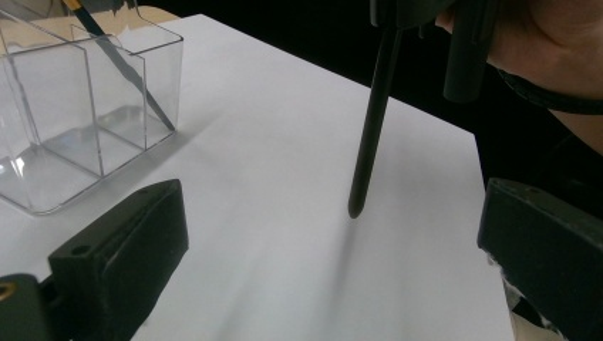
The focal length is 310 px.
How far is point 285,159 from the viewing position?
29.8cm

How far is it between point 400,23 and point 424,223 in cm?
22.2

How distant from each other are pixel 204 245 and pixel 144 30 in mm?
169

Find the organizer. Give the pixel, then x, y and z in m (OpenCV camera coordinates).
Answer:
(78, 107), at (-0.124, -0.035, 0.170)

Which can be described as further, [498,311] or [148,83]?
[498,311]

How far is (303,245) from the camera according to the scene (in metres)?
0.229

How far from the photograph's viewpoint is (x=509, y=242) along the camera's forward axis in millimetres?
70

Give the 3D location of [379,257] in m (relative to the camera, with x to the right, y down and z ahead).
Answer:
(0.060, 0.068, 0.242)

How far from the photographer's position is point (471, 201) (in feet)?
1.128

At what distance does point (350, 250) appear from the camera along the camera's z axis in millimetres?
238

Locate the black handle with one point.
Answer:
(370, 121)

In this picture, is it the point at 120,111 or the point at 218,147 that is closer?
the point at 120,111

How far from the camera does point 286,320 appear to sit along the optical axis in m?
0.183

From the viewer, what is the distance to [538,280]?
0.063m

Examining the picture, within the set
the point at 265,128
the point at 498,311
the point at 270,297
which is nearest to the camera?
the point at 270,297

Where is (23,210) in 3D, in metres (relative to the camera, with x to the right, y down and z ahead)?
(-0.167, 0.024, 0.184)

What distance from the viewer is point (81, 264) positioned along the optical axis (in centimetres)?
5.5

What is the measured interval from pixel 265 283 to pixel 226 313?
30 millimetres

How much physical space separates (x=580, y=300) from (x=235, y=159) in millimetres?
249
